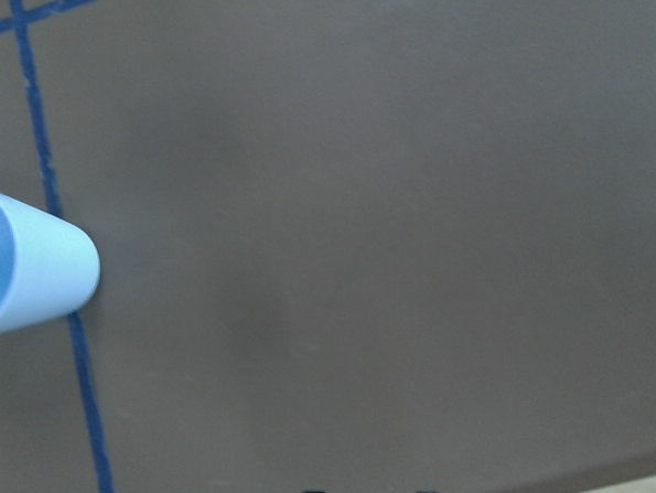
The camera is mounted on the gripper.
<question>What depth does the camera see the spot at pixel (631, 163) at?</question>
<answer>In this image, the depth of the spot at pixel (631, 163) is roughly 0.281 m.</answer>
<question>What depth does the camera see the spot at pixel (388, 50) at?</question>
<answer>In this image, the depth of the spot at pixel (388, 50) is roughly 0.305 m.</answer>
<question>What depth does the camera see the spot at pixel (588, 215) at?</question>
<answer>In this image, the depth of the spot at pixel (588, 215) is roughly 0.282 m.</answer>
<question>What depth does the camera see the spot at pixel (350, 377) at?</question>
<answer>In this image, the depth of the spot at pixel (350, 377) is roughly 0.294 m.</answer>
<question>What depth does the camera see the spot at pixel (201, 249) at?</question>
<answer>In this image, the depth of the spot at pixel (201, 249) is roughly 0.311 m.</answer>
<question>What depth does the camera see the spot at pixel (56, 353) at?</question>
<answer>In this image, the depth of the spot at pixel (56, 353) is roughly 0.317 m.</answer>
